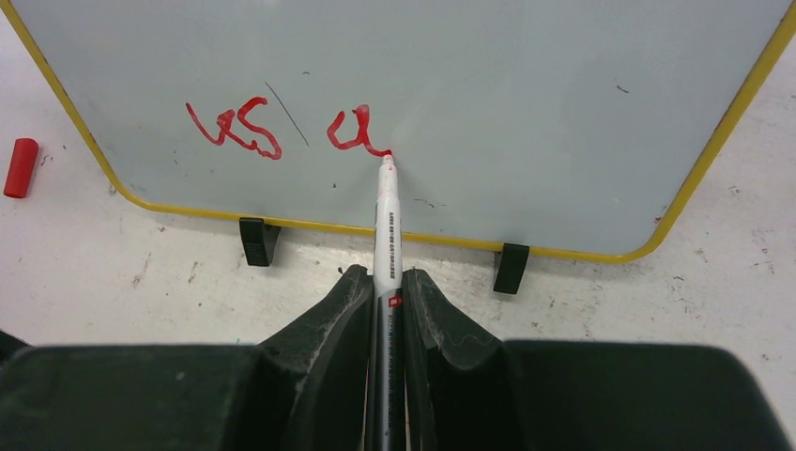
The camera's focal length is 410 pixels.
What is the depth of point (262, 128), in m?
0.193
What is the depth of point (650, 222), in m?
0.190
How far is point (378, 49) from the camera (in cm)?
15.6
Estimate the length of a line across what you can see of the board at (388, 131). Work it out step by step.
True span: about 30.2 cm
Edge pixels: (81, 131), (730, 131)
Span in pixels = 730 - 81 = 649 px
